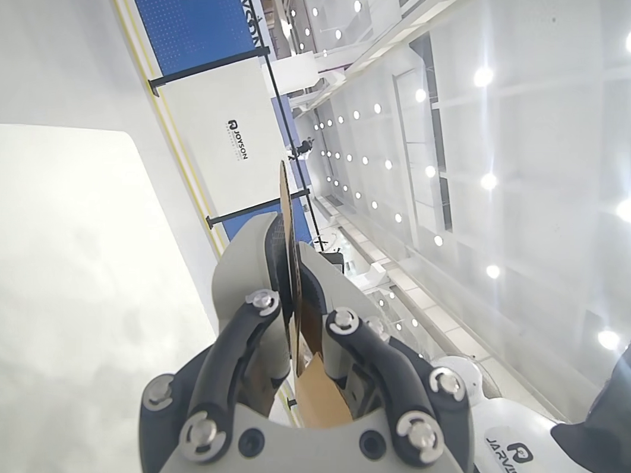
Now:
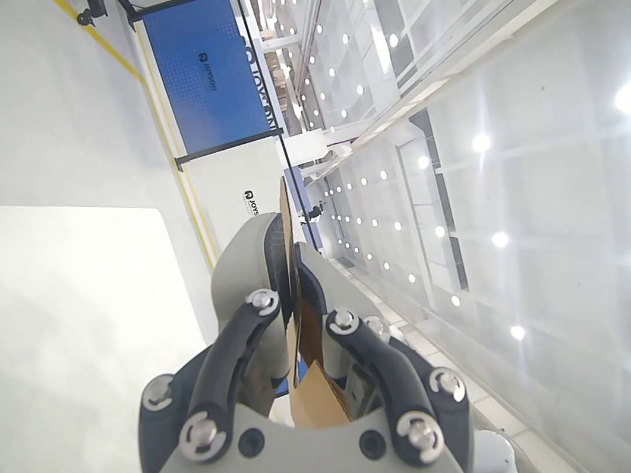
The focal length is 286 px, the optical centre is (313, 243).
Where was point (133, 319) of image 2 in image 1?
[111, 250]
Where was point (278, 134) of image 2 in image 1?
[264, 55]
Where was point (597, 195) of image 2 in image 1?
[591, 140]
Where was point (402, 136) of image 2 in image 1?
[400, 65]
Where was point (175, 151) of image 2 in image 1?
[148, 71]
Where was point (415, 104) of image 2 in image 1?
[416, 27]
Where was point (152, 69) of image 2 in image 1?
out of view
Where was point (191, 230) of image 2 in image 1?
[172, 162]
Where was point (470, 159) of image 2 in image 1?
[470, 95]
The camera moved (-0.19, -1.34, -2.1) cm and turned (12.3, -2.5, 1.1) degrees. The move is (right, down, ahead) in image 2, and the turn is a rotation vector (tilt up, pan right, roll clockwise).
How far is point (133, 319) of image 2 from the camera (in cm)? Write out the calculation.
Match in image 1: (111, 250)
Lens distortion: small
Corrected for the turn = (111, 250) rotated by (-12.3, 2.5, -1.1) degrees = (124, 315)
Disparity in x = 124 − 133 = -9 px, too small to triangulate
Estimated depth ≈ 45.3 cm
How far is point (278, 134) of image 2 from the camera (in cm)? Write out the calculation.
Match in image 1: (264, 55)
Lens distortion: small
Corrected for the turn = (264, 55) rotated by (-12.3, 2.5, -1.1) degrees = (279, 135)
Disparity in x = 279 − 278 = 1 px, too small to triangulate
Estimated depth ≈ 304.7 cm
